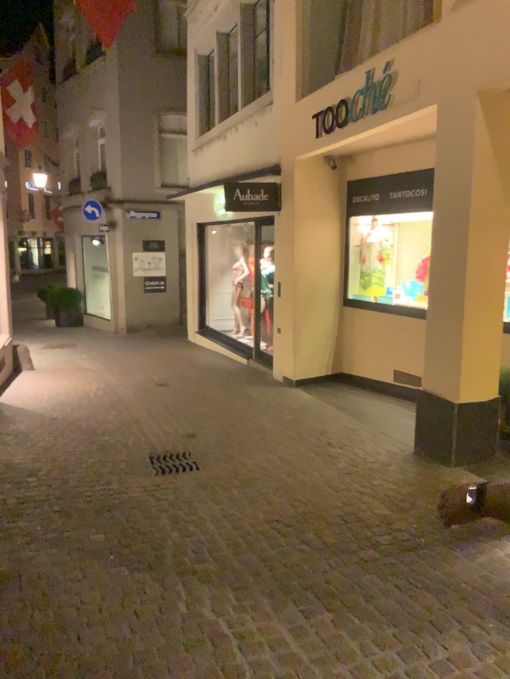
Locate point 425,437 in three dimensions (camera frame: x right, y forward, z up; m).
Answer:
(1.36, 4.52, -0.84)

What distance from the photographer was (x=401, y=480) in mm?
4070

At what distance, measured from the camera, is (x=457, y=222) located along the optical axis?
13.5 ft

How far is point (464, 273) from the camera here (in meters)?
4.05

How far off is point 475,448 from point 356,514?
132 cm

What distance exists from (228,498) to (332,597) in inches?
50.5

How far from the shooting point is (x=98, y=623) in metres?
2.48

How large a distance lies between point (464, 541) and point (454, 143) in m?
2.70

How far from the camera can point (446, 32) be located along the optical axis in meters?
4.12

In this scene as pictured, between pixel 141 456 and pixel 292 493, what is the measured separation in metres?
1.46

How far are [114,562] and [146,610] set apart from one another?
484mm

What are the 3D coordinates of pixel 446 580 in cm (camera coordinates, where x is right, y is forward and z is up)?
(94, 278, -121)

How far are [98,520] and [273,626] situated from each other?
1.47 m

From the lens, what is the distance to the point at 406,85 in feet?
14.8

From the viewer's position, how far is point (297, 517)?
353 cm

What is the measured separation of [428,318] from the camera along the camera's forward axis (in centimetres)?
450

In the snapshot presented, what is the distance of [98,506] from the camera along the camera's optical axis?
3.72 meters

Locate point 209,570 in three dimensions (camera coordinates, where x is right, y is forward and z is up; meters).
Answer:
(-0.23, 2.93, -1.23)
